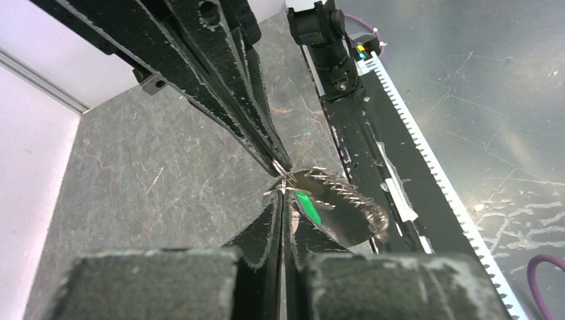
> How far from the camera would you say the point at (69, 233) is?
a. 154.5 centimeters
b. 64.4 centimeters
c. 99.8 centimeters
d. 41.6 centimeters
b
> How far from the camera would you say the point at (198, 306) is?
a. 3.0 centimeters
b. 27.0 centimeters
c. 13.0 centimeters
d. 6.3 centimeters
a
> How far from the camera would you say the point at (170, 229) is?
a. 54.3 centimeters
b. 32.8 centimeters
c. 89.9 centimeters
d. 148.9 centimeters
a
